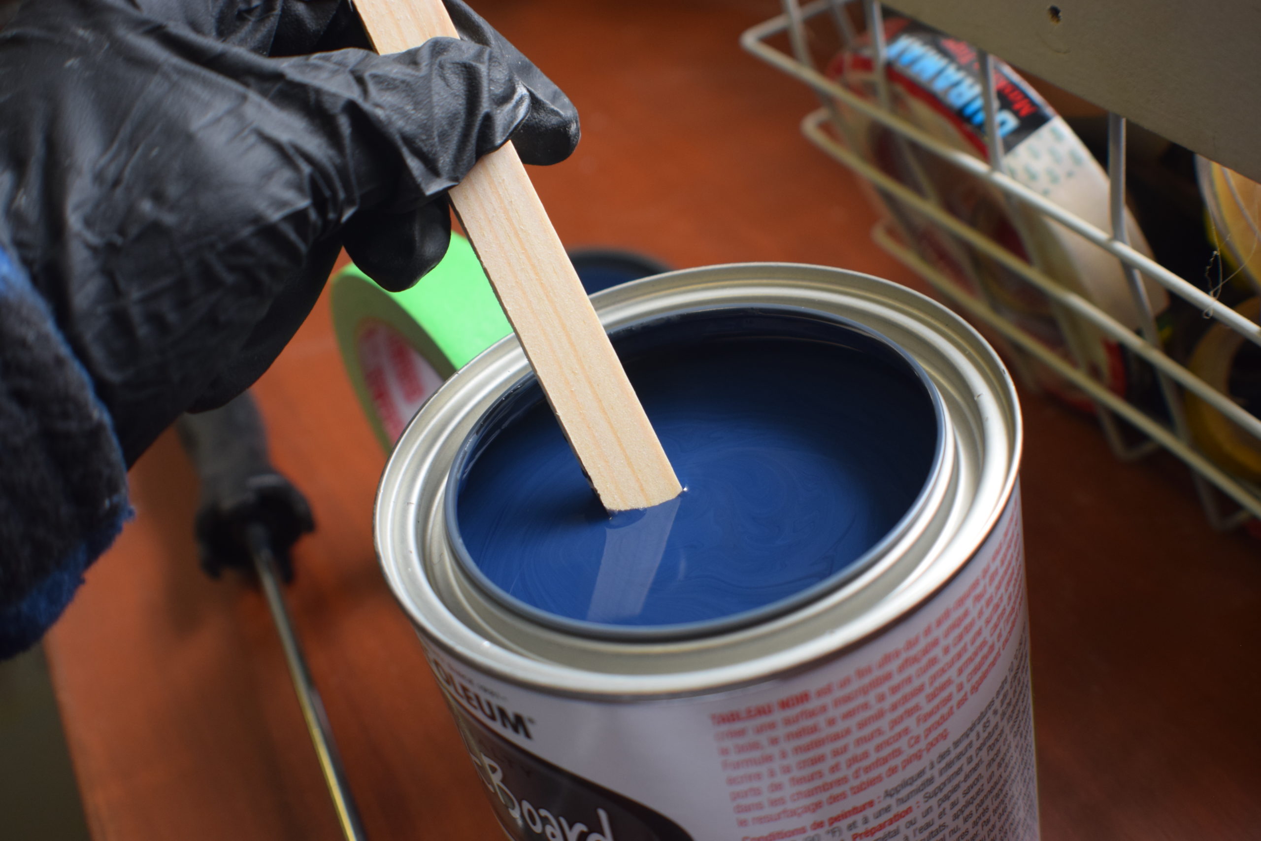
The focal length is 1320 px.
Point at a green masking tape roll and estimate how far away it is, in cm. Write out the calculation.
Position in the image: (413, 336)
Endpoints: (354, 388), (481, 267)
Span in pixels = √((481 − 354)² + (388 − 267)²) = 175 px
Physical span ≈ 4.2 cm
Distance from the camera = focal length × physical span ÷ span in pixels = 1320 × 4.2 ÷ 175 = 31.7 cm
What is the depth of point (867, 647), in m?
0.176
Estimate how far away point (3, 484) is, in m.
0.187
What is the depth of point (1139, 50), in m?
0.224
